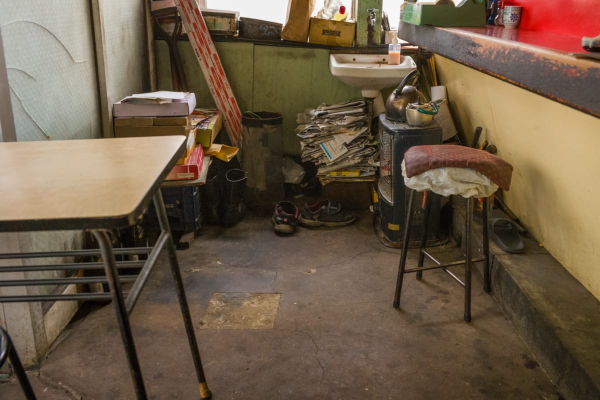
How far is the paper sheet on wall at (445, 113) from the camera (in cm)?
364.1
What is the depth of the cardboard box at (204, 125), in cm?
365.0
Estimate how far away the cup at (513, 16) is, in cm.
274.6
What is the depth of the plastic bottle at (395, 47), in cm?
372.9
